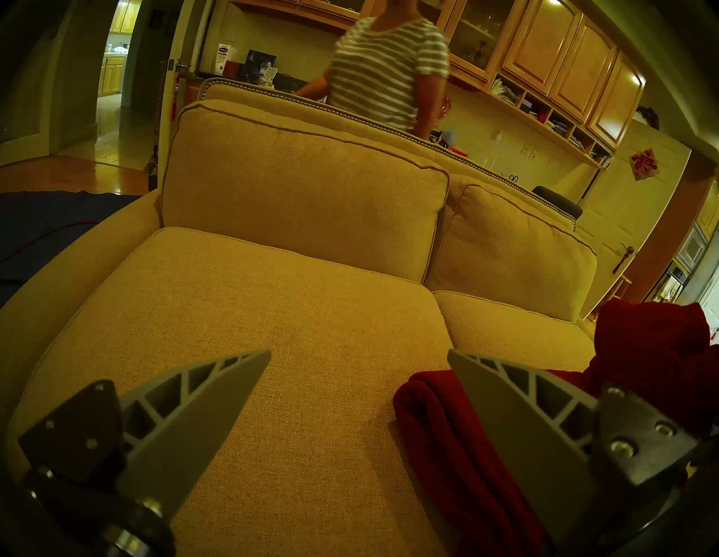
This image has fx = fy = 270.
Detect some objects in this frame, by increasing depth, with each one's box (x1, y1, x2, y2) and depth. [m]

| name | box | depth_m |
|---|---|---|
| beige back cushion | [162, 100, 449, 282] | 0.530 |
| beige sofa | [0, 81, 596, 556] | 0.595 |
| beige back cushion | [200, 77, 576, 230] | 0.663 |
| beige back cushion | [425, 175, 596, 322] | 0.692 |
| wooden cabinet | [444, 0, 525, 82] | 1.426 |
| black chair | [533, 186, 583, 220] | 1.470 |
| wooden cabinet | [549, 16, 617, 123] | 1.507 |

